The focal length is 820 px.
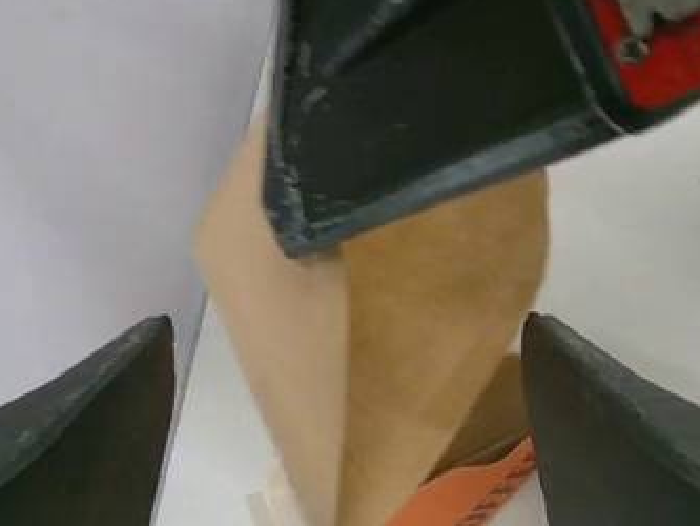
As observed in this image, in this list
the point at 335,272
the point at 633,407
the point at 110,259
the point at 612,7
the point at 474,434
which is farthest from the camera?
the point at 110,259

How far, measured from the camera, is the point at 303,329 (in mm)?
165

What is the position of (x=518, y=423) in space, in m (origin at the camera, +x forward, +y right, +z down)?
(0.459, 0.093, 0.089)

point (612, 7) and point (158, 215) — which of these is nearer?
point (612, 7)

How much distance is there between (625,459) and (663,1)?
5.1cm

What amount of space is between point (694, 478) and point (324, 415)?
9.1cm

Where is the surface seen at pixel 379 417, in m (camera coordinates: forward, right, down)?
(0.155, 0.006, 0.029)

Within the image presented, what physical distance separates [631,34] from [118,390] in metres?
0.079

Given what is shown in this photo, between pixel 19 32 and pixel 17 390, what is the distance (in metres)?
0.273

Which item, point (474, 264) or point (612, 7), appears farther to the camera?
point (474, 264)

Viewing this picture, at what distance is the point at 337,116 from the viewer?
12.6 cm

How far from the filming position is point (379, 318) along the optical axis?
0.494 ft

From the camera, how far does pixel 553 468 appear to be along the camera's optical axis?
0.125m

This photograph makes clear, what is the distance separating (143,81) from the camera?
0.639m

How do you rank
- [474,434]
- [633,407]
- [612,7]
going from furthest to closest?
1. [474,434]
2. [633,407]
3. [612,7]

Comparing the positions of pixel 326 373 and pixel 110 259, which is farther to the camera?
pixel 110 259

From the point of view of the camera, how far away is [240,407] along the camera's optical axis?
68.6 cm

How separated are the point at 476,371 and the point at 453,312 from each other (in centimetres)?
1.6

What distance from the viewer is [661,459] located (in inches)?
3.23

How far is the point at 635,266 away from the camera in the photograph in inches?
18.22

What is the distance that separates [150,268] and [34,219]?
112 millimetres

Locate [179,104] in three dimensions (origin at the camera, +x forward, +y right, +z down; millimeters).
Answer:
(667, -139, -130)

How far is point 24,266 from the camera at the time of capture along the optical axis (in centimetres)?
61.9
